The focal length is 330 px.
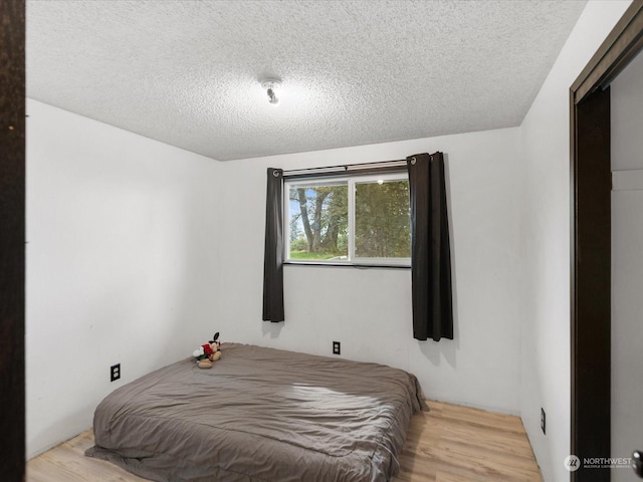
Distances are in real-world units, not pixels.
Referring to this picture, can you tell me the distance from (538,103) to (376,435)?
2227mm

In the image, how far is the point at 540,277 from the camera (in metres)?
2.08

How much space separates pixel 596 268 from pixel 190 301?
3.28m

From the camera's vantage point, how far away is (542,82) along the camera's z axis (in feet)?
6.37

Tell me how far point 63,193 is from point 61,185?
6cm

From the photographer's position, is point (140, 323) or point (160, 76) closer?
point (160, 76)

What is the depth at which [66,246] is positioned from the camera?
7.85 feet

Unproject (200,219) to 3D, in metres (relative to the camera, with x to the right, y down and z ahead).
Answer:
(-1.30, -0.23, 3.58)

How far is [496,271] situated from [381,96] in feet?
5.56

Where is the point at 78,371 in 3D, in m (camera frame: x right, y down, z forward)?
(-1.79, 0.96, 2.47)

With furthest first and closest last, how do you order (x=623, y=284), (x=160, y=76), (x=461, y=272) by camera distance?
(x=461, y=272), (x=160, y=76), (x=623, y=284)

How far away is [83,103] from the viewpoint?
2275 mm

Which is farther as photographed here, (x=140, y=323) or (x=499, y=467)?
(x=140, y=323)

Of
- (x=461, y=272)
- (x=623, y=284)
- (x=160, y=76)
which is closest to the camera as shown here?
(x=623, y=284)

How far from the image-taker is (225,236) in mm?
3836

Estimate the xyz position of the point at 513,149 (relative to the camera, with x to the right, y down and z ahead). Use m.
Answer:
(1.55, -0.74, 2.71)

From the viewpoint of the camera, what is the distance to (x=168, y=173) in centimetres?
321

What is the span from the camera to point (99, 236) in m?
2.62

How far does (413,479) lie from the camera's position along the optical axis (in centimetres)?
197

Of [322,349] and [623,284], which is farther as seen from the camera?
[322,349]

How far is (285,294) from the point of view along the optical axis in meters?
3.50

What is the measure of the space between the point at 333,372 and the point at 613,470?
1.89 metres

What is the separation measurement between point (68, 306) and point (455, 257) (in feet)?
9.92
